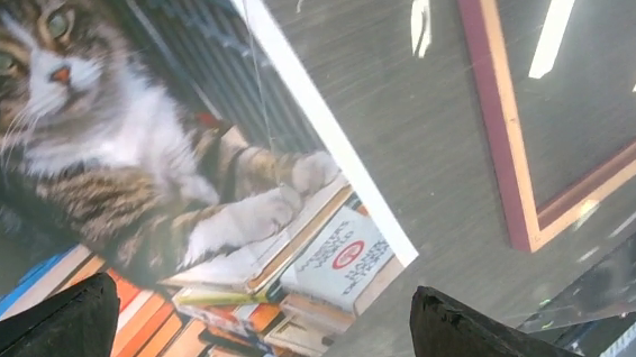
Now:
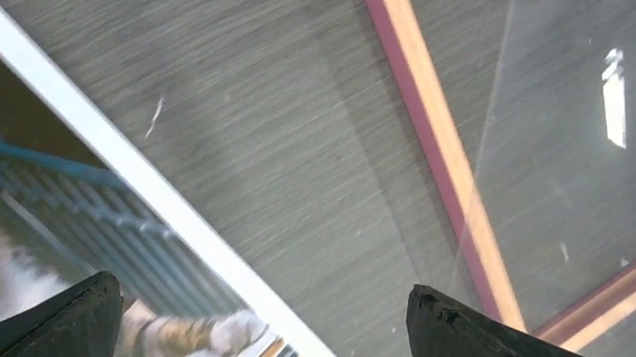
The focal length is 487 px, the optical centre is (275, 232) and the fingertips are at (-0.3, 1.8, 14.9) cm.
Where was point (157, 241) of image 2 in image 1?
[256, 70]
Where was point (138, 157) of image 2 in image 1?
out of view
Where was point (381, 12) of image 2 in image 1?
out of view
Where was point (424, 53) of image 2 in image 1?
out of view
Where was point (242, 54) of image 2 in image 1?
out of view
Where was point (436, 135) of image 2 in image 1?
[486, 23]
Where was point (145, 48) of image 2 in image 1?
out of view
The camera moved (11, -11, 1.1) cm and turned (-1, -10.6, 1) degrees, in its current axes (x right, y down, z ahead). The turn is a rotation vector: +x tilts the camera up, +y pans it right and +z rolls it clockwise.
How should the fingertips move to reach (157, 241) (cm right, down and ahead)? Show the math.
Same point in image 1: (256, 70)
Lens distortion: small
With the camera's turn undone = (256, 70) rotated by (1, 10.6, -1) degrees = (344, 58)
Shift in x = 344 − 157 = 187 px
Pixels from centre = 344 − 275 = 69 px
Depth = (focal length × move right − pixels from centre × move ahead) / shift = (487 × 11 − 69 × 1.1) / 187 = (5357 − 75.9) / 187 = 5281.1 / 187 = 28.2 cm
Right of the camera = (x − centre x) × depth / focal length = (157 − 275) × 28.2 / 487 = -6.8 cm
Down from the camera = (y − centre y) × depth / focal length = (241 − 232) × 28.2 / 487 = 0.5 cm
Offset = (right, down, depth) − fingertips = (-6.8, 0.5, 28.2) − (-0.3, 1.8, 14.9) = (-6.5, -1.3, 13.3) cm
Between the fingers? no
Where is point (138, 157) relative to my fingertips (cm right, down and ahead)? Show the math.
Same point in image 1: out of view, so can't triangulate
Estimated depth ≈ 27.0 cm
Right of the camera = (x − centre x) × depth / focal length = (138 − 275) × 27.0 / 487 = -7.6 cm
Down from the camera = (y − centre y) × depth / focal length = (157 − 232) × 27.0 / 487 = -4.2 cm
Offset = (right, down, depth) − fingertips = (-7.6, -4.2, 27.0) − (-0.3, 1.8, 14.9) = (-7.3, -6.0, 12.1) cm
Between the fingers? no
